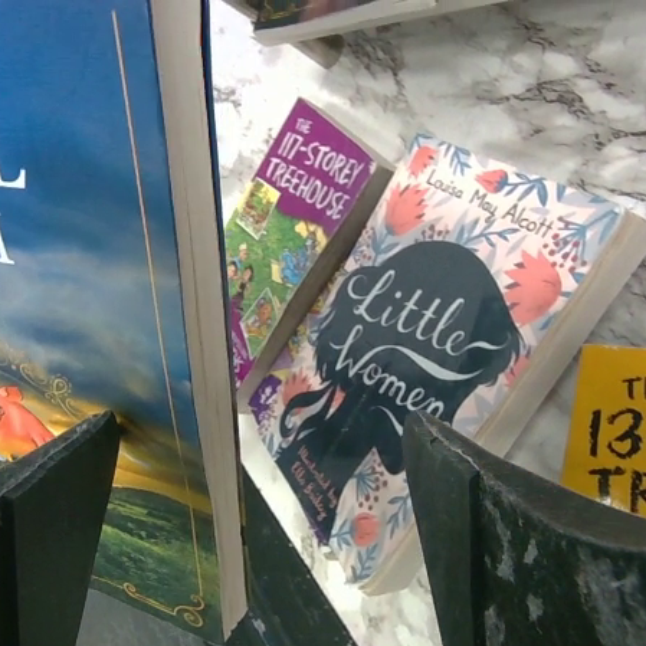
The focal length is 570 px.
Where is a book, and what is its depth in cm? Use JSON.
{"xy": [484, 269], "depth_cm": 24.5}
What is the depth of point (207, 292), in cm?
12.0
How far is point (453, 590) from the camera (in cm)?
10.7
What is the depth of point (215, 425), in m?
0.140
